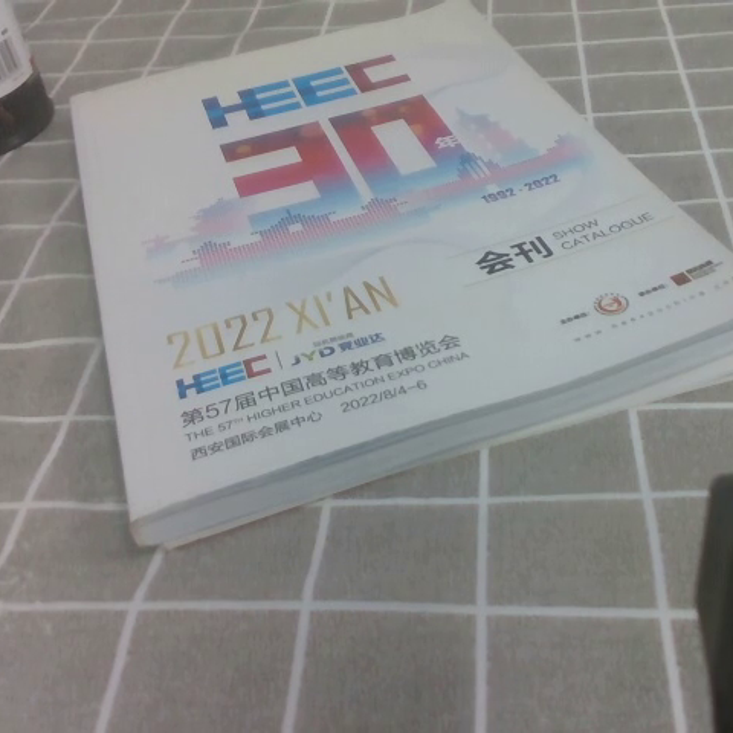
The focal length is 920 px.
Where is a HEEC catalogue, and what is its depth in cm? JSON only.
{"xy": [388, 229], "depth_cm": 35.9}
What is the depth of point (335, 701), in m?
0.238
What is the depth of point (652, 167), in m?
0.408
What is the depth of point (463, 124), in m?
0.412
